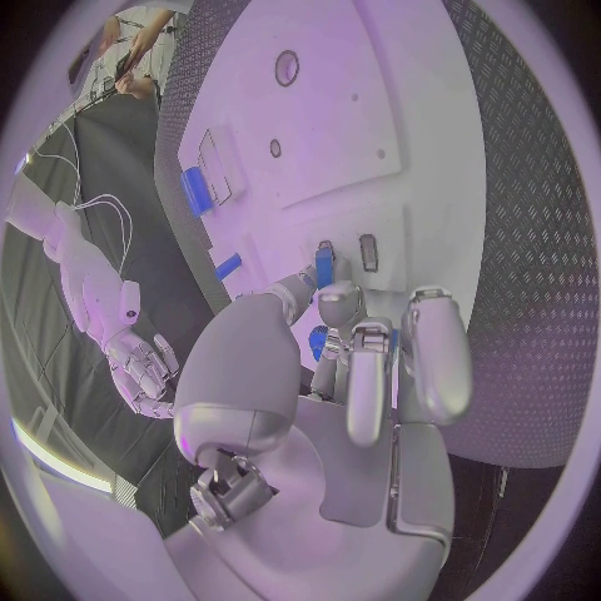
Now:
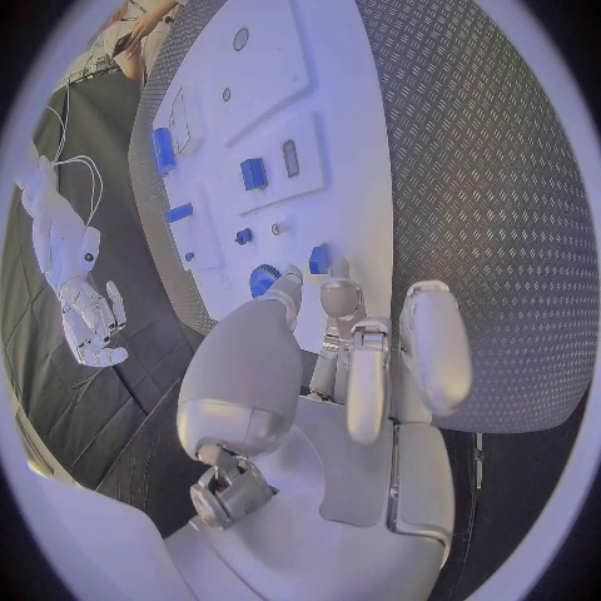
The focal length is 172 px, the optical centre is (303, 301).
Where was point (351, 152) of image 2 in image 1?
[438, 259]
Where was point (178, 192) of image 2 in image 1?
[220, 235]
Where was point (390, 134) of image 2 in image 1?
[480, 244]
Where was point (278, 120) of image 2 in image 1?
[352, 199]
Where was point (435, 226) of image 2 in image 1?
[500, 331]
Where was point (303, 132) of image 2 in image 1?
[387, 227]
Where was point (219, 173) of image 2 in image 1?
[273, 235]
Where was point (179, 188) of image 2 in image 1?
[221, 232]
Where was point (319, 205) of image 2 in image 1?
[395, 298]
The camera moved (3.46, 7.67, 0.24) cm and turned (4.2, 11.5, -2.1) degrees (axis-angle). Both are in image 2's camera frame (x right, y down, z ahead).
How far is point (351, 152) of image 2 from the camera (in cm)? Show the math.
In image 1: (438, 259)
Lens distortion: too large to triangulate
Estimated depth ≈ 10.6 cm
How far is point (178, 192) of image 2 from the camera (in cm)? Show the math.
In image 1: (220, 235)
Lens distortion: too large to triangulate
Estimated depth ≈ 22.8 cm
